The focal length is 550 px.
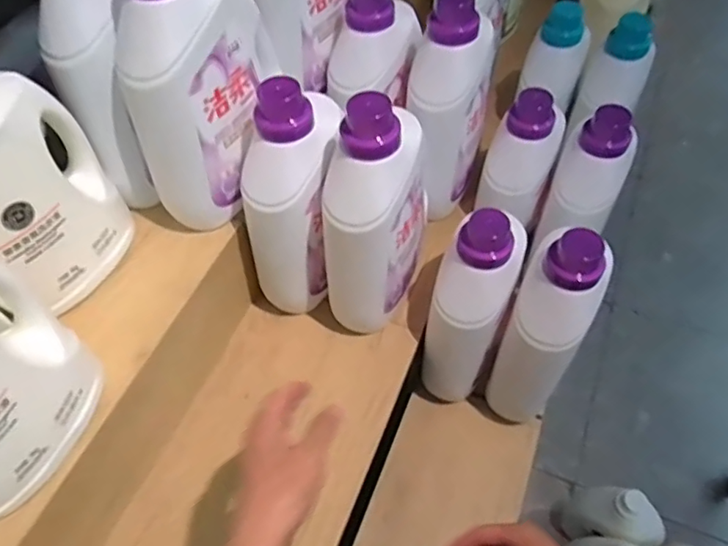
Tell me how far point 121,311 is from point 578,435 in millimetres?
1335

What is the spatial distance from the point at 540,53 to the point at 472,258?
0.473 m

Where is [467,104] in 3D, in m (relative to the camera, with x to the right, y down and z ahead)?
(0.143, -0.234, 0.768)

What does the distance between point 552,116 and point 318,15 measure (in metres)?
0.358

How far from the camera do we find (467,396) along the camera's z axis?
2.782 ft

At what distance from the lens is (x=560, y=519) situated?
1.433 metres

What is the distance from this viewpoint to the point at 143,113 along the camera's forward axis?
601mm

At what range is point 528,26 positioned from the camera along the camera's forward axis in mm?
1216

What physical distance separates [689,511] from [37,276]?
160.9 centimetres

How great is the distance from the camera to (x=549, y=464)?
151.0 centimetres

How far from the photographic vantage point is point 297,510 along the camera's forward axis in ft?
1.232

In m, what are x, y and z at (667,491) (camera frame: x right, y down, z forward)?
(0.813, 0.585, 1.485)

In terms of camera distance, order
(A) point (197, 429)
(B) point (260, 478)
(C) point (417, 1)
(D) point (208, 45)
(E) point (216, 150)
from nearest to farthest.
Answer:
(B) point (260, 478), (D) point (208, 45), (E) point (216, 150), (A) point (197, 429), (C) point (417, 1)

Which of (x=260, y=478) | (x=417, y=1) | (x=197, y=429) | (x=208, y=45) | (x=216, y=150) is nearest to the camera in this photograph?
(x=260, y=478)

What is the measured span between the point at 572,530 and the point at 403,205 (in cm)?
111.7

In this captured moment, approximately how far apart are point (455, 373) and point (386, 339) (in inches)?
4.72

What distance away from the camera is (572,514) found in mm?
1395

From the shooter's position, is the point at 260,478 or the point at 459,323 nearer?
the point at 260,478

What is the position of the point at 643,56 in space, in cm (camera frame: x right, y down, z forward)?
(44.3, -34.3, 87.9)

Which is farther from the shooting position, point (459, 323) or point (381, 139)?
point (459, 323)

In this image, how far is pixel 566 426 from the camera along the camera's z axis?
1570 mm

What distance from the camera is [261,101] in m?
0.615
